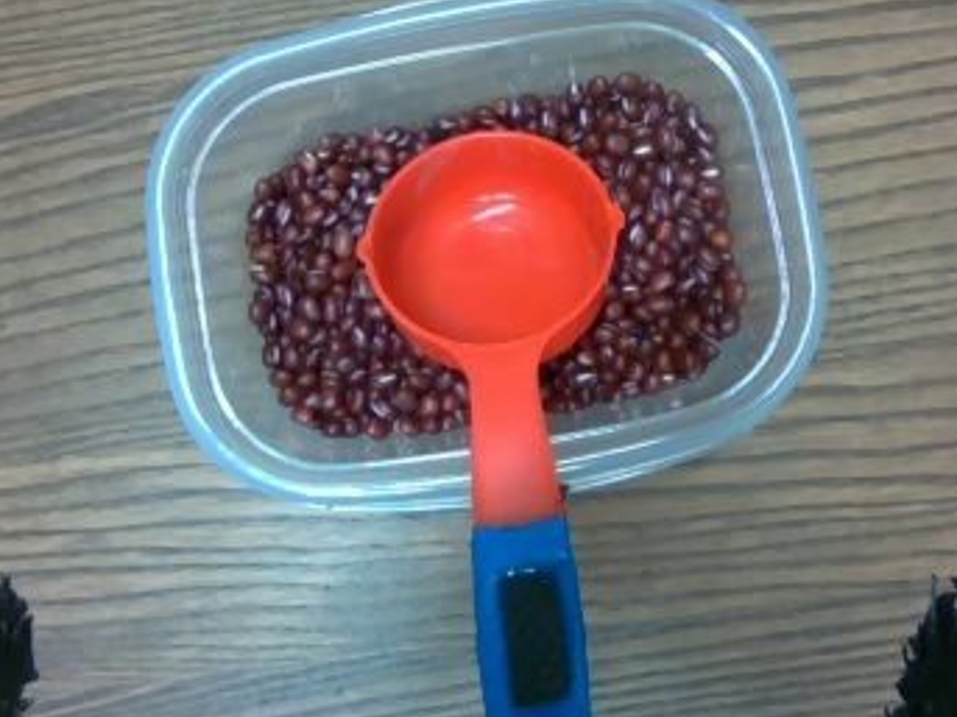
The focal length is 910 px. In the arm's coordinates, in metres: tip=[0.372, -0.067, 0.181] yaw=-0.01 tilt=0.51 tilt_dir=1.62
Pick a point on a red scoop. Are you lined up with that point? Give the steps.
Red scoop: pixel (486, 252)
Going straight down, the gripper lands at: (494, 504)
Offset right in the picture ≈ -0.004 m
Offset up in the picture ≈ 0.063 m
Picture right, in the arm's axes = (cos(yaw), sin(yaw)) = (cos(-0.01), sin(-0.01)) = (1.000, -0.010)
Picture up, in the arm's axes = (-sin(yaw), cos(yaw)) = (0.010, 1.000)
Move = offset right × picture right + offset up × picture up = -0.004 × (1.000, -0.010) + 0.063 × (0.010, 1.000) = (-0.003, 0.063) m
New position = tip + move = (0.372, -0.067) + (-0.003, 0.063) = (0.369, -0.004) m
Distance to move = √((-0.003)² + 0.063²) = 0.063 m
Lined up (within 0.02 m)? 0.063 ≥ 0.02, so no
